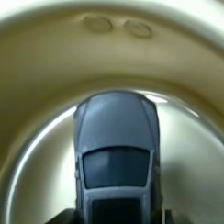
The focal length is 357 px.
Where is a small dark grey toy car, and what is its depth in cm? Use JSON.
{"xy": [117, 194], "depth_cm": 10.4}
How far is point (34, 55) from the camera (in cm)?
13.1
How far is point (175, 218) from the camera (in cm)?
10.9
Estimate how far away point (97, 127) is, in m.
0.108
